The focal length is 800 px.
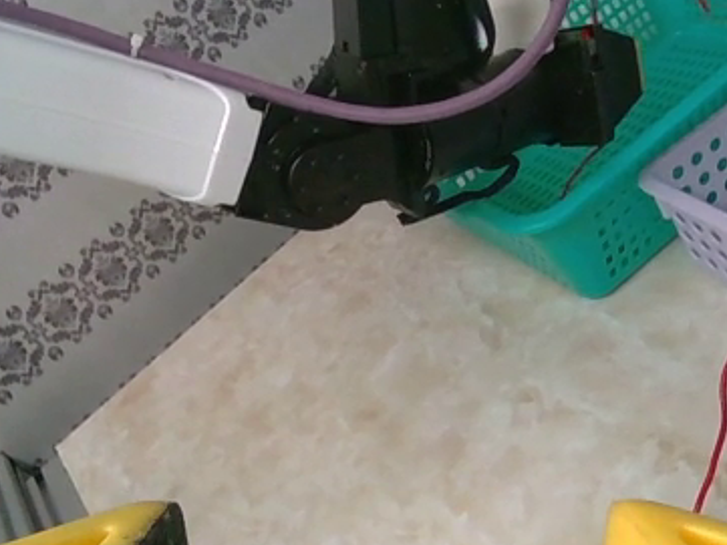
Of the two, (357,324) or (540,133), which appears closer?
(540,133)

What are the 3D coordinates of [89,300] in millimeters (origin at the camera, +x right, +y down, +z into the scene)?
(-263, 27, 772)

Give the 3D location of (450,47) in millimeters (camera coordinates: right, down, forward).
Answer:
(41, -108, 374)

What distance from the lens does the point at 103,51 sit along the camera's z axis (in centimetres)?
32.3

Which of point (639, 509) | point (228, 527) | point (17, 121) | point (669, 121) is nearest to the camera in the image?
point (639, 509)

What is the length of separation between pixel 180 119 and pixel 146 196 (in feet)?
1.50

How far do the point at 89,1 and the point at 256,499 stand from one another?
45.9 centimetres

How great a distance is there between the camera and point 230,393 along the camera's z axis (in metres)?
0.65

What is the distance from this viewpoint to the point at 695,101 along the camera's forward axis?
0.44 m

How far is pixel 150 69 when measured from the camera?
330 mm

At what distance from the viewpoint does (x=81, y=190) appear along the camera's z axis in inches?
29.15

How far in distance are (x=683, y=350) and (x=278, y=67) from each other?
518 mm

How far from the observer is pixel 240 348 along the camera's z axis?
690mm

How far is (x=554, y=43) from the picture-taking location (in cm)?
44.1

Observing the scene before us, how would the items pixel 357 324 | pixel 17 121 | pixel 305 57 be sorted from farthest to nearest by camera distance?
1. pixel 305 57
2. pixel 357 324
3. pixel 17 121

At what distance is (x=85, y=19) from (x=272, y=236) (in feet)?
0.94

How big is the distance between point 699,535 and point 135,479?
0.60 meters

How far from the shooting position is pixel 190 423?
0.65m

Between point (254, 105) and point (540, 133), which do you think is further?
point (540, 133)

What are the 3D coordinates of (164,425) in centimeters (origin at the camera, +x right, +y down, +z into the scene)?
(-16.4, 12.5, 66.1)

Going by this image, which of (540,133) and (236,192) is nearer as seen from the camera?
(236,192)

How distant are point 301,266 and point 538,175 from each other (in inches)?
9.26

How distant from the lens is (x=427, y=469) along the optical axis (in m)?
0.49
